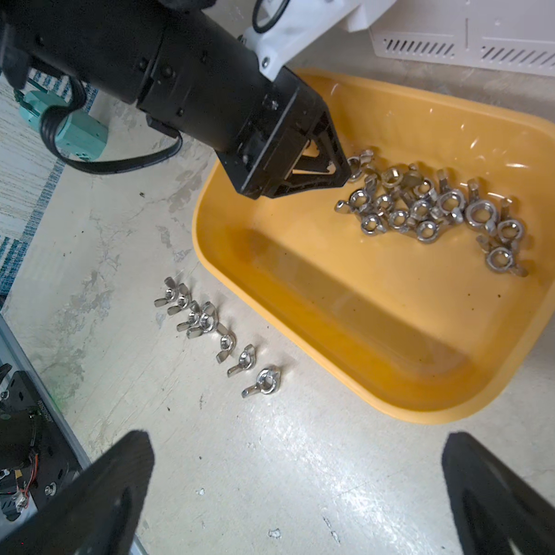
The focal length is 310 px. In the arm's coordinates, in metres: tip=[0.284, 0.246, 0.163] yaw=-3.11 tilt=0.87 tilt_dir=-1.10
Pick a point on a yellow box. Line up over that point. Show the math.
Yellow box: at (423, 328)
Where the gripper would land: (392, 411)
Gap right in the picture ≈ 0.027 m
Gap up in the picture ≈ 0.054 m
Picture right, in the arm's axes = (cos(yaw), sin(yaw)) = (cos(-3.11), sin(-3.11)) = (-1.000, -0.032)
Picture up, in the arm's axes = (-sin(yaw), cos(yaw)) = (0.032, -1.000)
Move = gap right × picture right + gap up × picture up = 0.027 × (-1.000, -0.032) + 0.054 × (0.032, -1.000) = (-0.025, -0.055) m
Goal = tip + move = (0.284, 0.246) + (-0.025, -0.055) = (0.259, 0.191) m
Length of the move = √((-0.025)² + (-0.055)²) = 0.060 m
Lined up before the move (within 0.02 m)? 0.060 ≥ 0.02, so no
